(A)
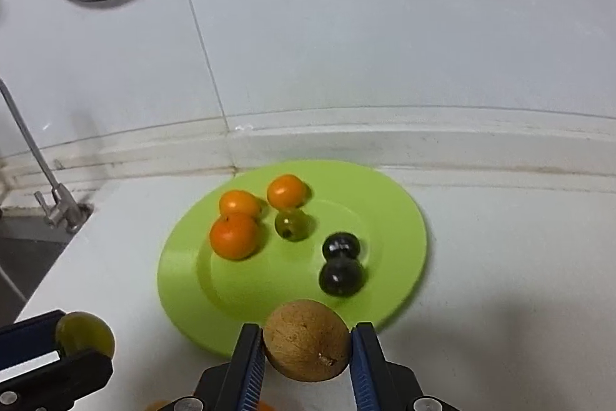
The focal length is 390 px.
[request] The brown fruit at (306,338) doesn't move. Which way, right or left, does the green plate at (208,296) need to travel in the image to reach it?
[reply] Right.
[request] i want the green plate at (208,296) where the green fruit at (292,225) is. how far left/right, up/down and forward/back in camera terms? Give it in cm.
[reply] Right: 6.4 cm; up: 5.4 cm; forward: 2.1 cm.
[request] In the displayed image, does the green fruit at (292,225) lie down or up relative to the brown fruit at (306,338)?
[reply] Up.
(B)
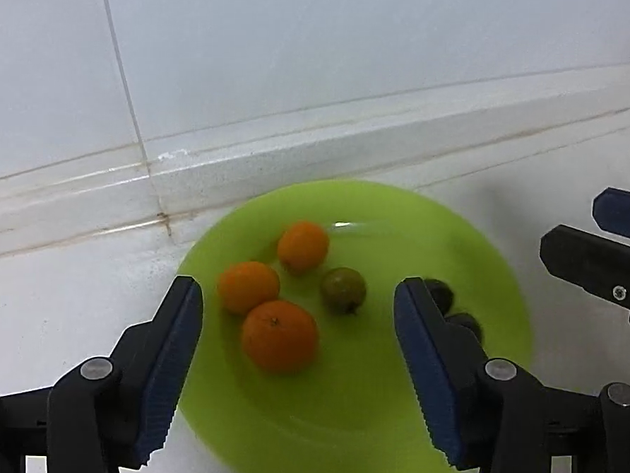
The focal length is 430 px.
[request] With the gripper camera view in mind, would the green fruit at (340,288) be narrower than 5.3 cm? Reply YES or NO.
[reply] YES.
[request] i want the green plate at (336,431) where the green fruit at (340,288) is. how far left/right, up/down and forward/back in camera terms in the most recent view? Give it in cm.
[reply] Right: 0.4 cm; up: 6.9 cm; forward: 4.5 cm.
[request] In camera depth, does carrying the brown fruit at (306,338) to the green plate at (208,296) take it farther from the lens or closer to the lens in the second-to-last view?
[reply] Farther.
